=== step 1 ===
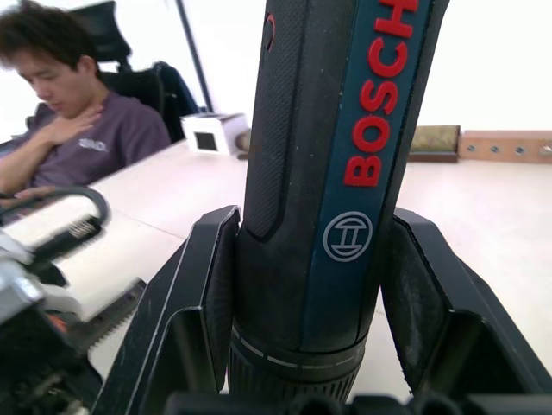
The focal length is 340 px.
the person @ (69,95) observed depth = 889 millimetres
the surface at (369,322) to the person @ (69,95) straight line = 1034 millimetres
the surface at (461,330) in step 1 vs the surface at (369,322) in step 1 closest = the surface at (461,330) in step 1
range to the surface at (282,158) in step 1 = 67 millimetres
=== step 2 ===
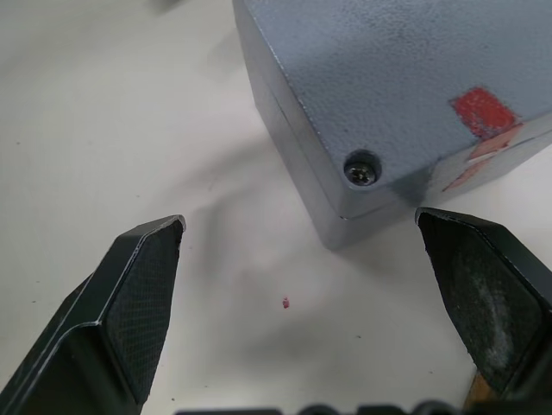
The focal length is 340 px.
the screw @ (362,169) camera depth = 73 millimetres
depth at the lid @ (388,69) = 79 millimetres
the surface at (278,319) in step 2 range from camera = 117 millimetres
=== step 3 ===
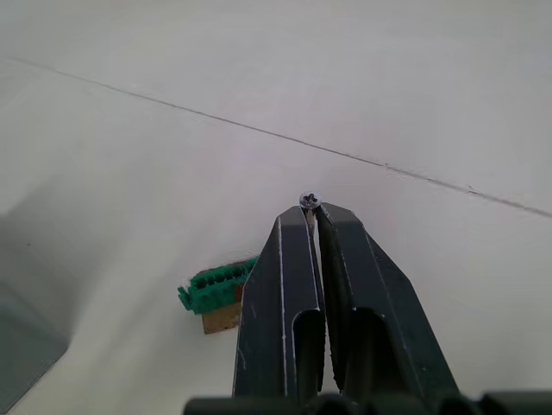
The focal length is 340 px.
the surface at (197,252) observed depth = 160 millimetres
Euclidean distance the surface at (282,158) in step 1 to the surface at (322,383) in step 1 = 56 millimetres
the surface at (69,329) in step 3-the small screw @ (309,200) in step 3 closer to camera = the small screw @ (309,200) in step 3
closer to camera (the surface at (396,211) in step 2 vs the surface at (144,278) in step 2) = the surface at (144,278) in step 2
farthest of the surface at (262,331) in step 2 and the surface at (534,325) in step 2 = the surface at (262,331) in step 2
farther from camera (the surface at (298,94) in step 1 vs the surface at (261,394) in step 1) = the surface at (261,394) in step 1
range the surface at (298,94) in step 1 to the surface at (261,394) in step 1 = 73 millimetres
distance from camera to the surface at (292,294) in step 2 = 120 millimetres
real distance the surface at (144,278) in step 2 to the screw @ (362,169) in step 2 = 52 millimetres
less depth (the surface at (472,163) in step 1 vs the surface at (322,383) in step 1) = the surface at (322,383) in step 1
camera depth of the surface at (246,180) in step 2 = 136 millimetres
